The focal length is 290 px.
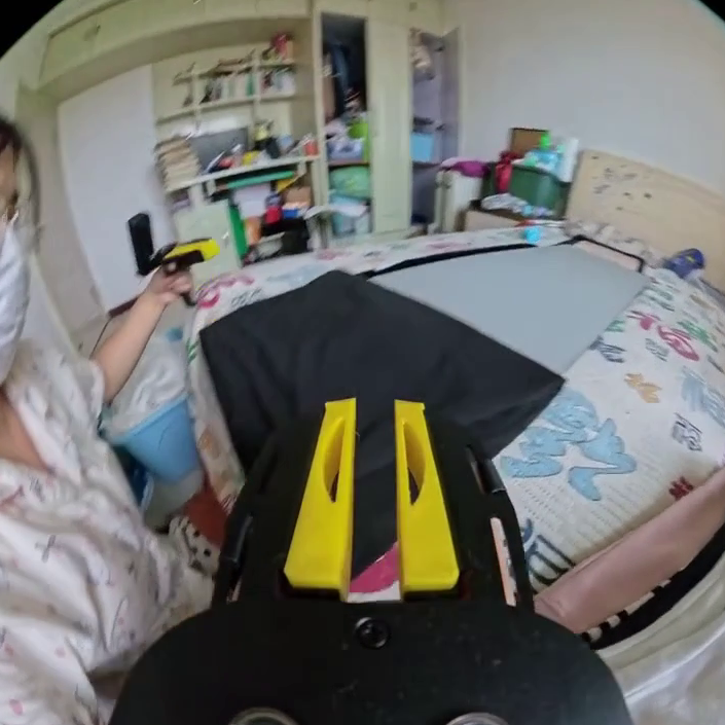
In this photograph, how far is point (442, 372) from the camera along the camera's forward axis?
16.82 inches

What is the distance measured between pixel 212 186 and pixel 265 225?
2.624ft

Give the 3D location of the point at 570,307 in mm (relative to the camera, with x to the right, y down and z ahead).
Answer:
(529, -159, 631)

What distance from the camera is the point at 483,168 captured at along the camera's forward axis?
230.4 cm

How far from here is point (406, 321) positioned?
1.847 feet

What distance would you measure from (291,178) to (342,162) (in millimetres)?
545

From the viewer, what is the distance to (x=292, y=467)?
8.3 cm

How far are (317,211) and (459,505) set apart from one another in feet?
9.10

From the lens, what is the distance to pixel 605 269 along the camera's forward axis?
100.3cm

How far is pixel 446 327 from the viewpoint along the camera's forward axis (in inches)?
21.04

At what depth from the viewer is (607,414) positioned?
0.34 m

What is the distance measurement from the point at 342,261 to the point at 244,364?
24.40 inches

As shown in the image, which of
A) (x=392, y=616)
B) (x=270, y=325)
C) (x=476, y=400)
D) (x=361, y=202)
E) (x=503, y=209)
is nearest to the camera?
(x=392, y=616)

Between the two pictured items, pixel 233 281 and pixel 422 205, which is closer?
pixel 233 281

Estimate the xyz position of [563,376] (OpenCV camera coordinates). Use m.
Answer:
(0.322, 0.013, 0.400)

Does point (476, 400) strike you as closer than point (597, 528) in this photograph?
No

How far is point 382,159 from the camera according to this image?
2.73 meters

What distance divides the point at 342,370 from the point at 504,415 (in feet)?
0.80

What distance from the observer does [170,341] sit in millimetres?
1072

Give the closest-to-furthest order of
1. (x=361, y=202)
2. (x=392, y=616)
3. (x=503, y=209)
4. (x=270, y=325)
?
(x=392, y=616) < (x=270, y=325) < (x=503, y=209) < (x=361, y=202)

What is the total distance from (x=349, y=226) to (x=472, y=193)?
1352mm

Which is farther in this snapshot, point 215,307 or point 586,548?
point 215,307

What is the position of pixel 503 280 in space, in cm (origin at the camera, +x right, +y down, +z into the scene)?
(40.2, -24.9, 77.3)
